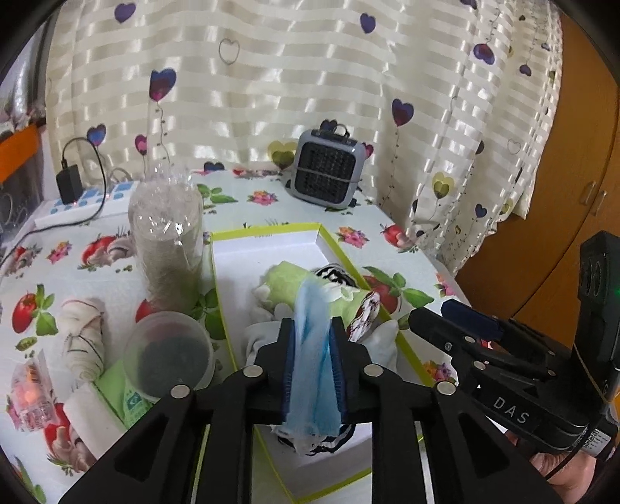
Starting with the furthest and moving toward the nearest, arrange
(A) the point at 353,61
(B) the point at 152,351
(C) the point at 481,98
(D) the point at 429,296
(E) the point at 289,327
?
(C) the point at 481,98 → (A) the point at 353,61 → (D) the point at 429,296 → (B) the point at 152,351 → (E) the point at 289,327

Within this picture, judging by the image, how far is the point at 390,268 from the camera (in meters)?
0.343

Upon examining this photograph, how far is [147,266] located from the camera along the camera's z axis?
163 millimetres

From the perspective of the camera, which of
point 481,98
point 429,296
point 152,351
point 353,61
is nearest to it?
point 152,351

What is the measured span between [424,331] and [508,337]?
79 millimetres

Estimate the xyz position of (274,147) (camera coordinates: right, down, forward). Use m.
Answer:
(-0.076, -0.252, 0.472)

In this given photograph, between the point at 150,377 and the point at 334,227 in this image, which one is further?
the point at 334,227

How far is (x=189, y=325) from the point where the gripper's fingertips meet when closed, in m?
0.089

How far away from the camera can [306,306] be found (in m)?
0.118

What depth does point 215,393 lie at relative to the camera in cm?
6.8

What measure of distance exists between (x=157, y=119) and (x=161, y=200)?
0.328 metres

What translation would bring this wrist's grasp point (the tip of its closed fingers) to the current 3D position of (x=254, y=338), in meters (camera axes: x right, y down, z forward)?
(-0.041, 0.022, 0.040)

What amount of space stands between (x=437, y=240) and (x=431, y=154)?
0.519 meters

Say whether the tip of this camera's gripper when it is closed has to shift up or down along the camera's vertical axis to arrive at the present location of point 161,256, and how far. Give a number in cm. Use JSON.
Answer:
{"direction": "up", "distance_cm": 4.0}

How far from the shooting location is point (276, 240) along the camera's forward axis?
1.030 feet

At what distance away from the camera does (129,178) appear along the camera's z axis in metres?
0.390

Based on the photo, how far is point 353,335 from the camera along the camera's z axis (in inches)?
7.28

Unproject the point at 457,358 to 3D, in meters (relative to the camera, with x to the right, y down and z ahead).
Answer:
(0.083, 0.053, 0.107)

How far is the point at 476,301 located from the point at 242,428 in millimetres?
1075

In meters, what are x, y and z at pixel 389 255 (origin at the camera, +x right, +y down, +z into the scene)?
(0.128, -0.013, 0.366)

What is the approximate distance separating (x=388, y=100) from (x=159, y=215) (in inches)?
21.17

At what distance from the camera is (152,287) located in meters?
0.178

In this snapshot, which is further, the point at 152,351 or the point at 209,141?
the point at 209,141

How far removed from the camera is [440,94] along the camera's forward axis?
34.7cm

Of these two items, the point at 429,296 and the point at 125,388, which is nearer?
the point at 125,388

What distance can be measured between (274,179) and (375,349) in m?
0.425

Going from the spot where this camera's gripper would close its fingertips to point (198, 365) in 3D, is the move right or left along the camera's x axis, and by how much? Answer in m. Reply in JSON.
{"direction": "left", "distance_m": 0.073}
